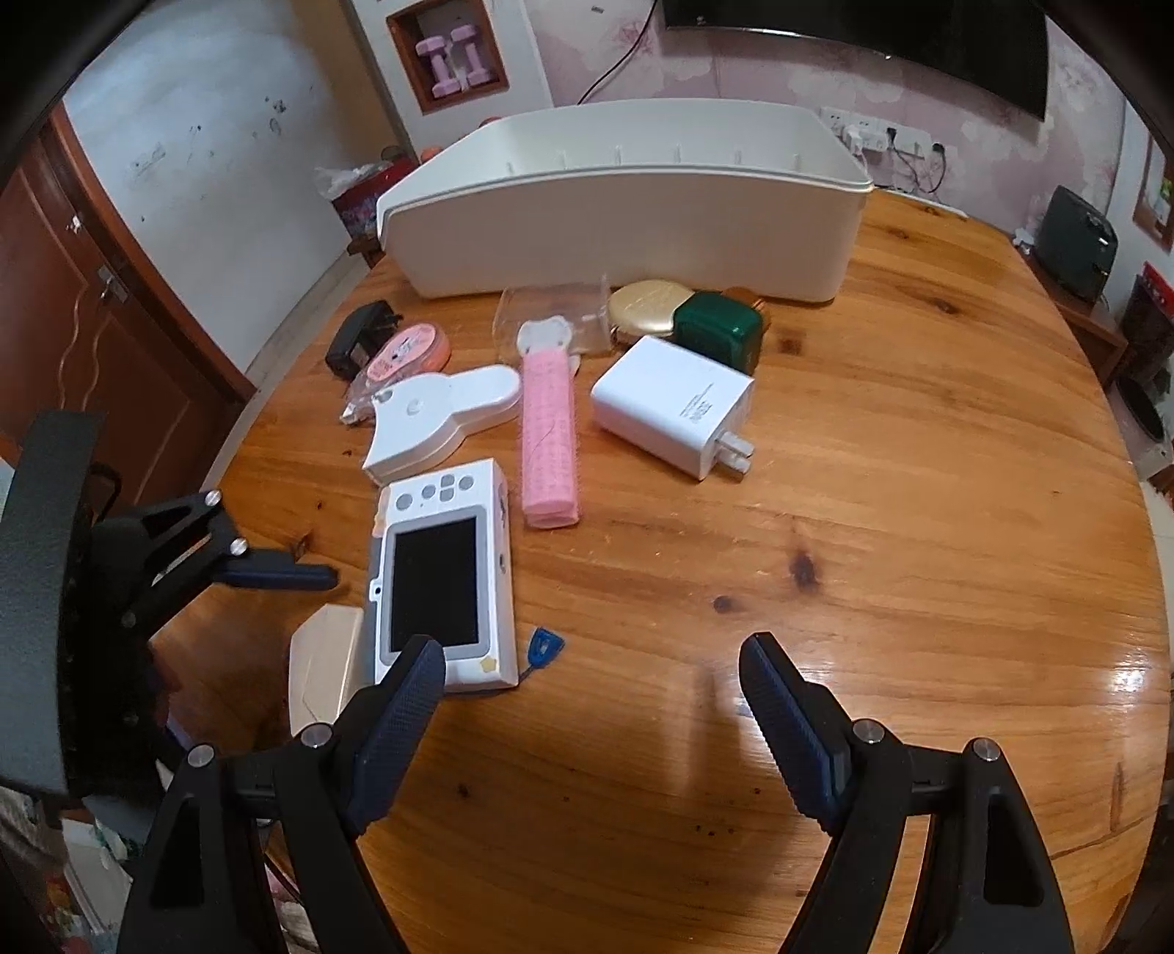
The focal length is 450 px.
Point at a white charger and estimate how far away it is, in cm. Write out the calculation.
Position in the image: (666, 398)
Endpoints: (603, 374), (737, 434)
Apparent span = sqrt((737 - 603)**2 + (434 - 374)**2) = 147 px
Real span ~ 6.0 cm
Depth = focal length * real span / apparent span = 450 * 6.0 / 147 = 18.4 cm
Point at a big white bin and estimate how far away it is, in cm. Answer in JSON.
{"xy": [703, 194], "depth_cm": 17.4}
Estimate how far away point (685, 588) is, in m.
0.161
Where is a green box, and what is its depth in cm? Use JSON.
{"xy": [715, 326], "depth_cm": 17.5}
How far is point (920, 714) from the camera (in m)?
0.120
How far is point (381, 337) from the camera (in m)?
0.265
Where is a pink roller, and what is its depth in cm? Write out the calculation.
Position in the image: (548, 398)
Endpoints: (521, 439), (576, 437)
Apparent span = sqrt((576 - 521)**2 + (439 - 437)**2) = 55 px
Real span ~ 2.2 cm
Depth = focal length * real span / apparent span = 450 * 2.2 / 55 = 18.0 cm
